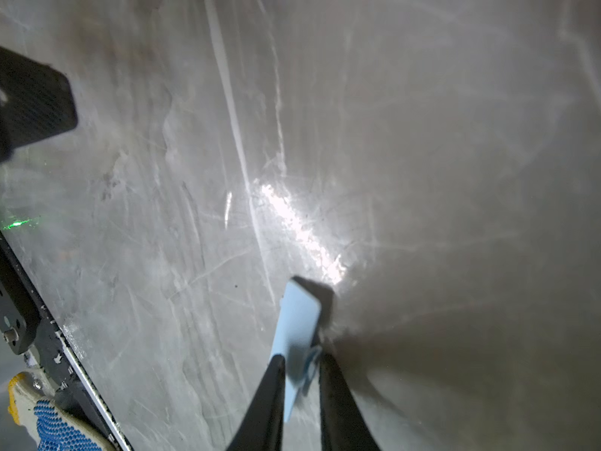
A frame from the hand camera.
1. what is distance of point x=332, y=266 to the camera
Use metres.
It's about 0.088 m away.
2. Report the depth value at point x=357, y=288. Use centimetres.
The depth is 8.5 cm.
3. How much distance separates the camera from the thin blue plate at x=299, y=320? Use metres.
Around 0.097 m.
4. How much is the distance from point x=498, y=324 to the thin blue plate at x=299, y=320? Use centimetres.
The distance is about 6.2 cm.
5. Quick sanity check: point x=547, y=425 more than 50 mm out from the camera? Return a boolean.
True
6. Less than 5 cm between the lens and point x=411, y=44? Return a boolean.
False
